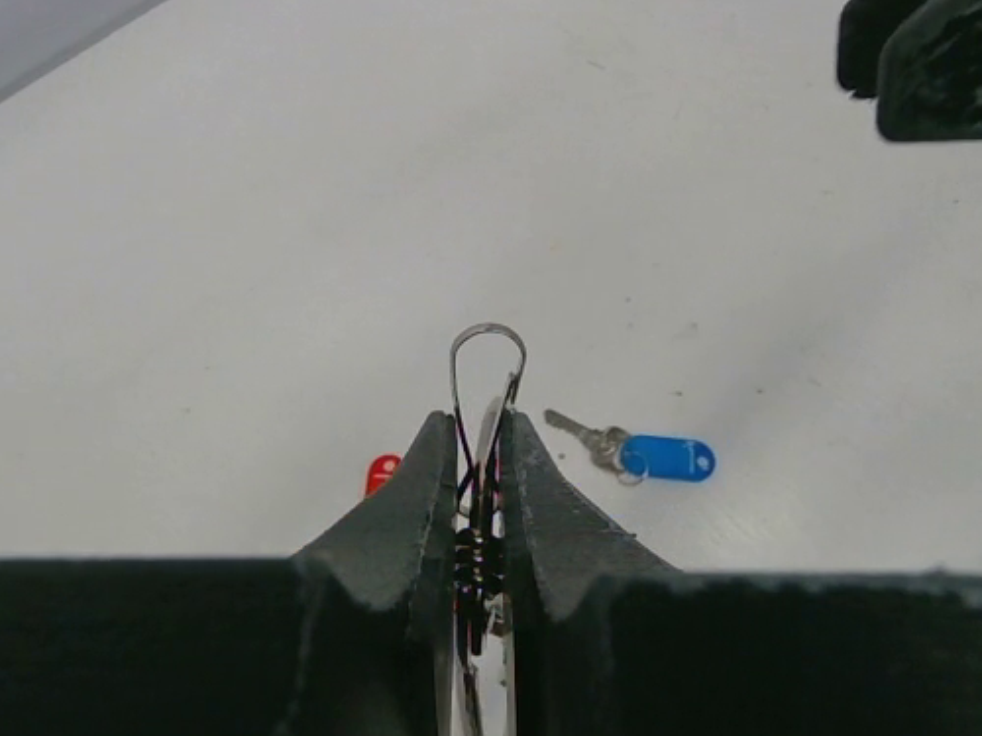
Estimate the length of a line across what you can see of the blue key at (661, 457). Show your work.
Actual size ≈ 4.9 cm
Edge pixels: (619, 454), (715, 462)
Apparent size = sqrt((715 - 619)^2 + (462 - 454)^2) = 96 px
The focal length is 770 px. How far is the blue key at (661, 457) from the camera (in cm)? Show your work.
Distance = focal length * actual size / apparent size = 770 * 4.9 / 96 = 39.3 cm
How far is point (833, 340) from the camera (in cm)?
42.2
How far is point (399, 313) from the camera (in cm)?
45.3
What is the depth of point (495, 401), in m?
0.425
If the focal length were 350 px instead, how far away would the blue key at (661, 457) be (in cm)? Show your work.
Distance = focal length * actual size / apparent size = 350 * 4.9 / 96 = 17.9 cm
